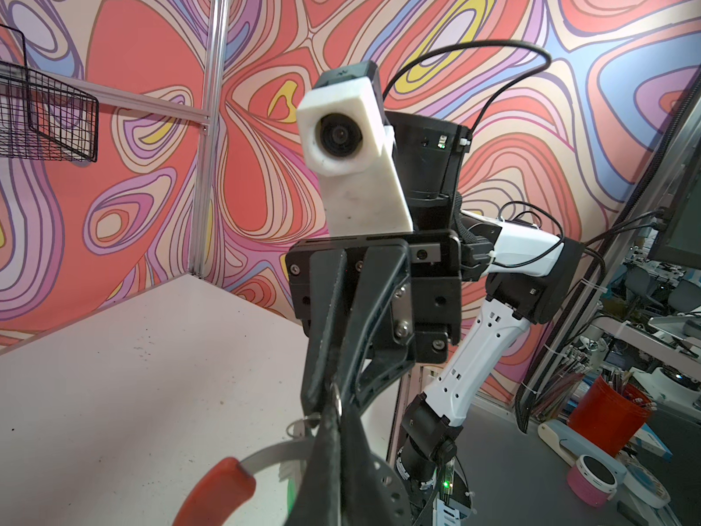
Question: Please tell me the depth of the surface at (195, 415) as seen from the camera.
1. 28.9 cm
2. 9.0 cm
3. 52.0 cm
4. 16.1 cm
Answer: 3

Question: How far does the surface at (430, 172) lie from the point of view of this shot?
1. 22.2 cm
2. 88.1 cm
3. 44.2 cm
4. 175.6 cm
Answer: 1

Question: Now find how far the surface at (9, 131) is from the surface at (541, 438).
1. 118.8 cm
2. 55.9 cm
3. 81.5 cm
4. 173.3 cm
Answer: 1

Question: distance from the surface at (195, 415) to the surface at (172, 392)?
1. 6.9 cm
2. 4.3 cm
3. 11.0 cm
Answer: 1

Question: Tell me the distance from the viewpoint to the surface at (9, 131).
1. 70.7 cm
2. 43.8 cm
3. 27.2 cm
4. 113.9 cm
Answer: 2

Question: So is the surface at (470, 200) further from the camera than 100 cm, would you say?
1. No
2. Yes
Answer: 1

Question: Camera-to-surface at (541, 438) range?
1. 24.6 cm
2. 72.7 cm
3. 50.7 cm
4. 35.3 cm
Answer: 2

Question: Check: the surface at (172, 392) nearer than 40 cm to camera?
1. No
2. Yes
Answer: 1

